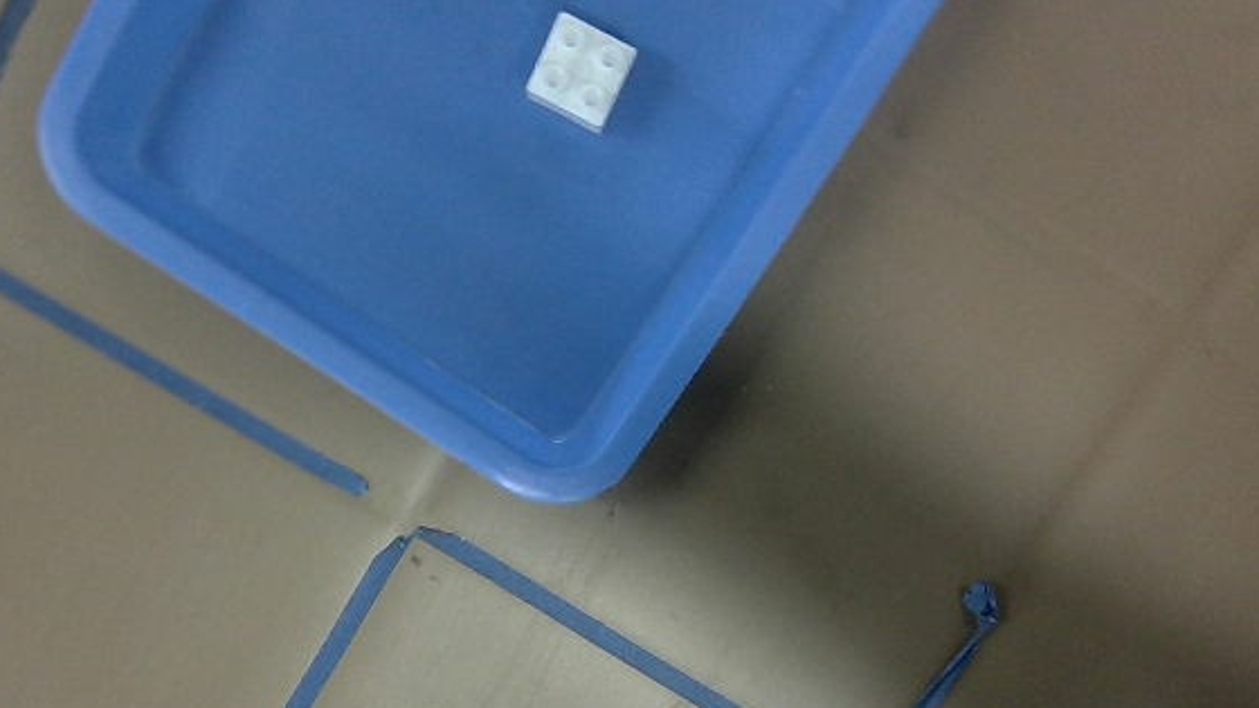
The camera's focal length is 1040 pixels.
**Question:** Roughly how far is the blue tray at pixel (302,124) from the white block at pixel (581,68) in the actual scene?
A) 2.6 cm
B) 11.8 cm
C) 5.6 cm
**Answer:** B

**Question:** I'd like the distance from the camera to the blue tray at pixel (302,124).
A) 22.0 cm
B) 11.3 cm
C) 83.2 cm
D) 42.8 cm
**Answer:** D

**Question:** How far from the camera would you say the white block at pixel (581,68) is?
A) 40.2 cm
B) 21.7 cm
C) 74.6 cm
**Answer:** A

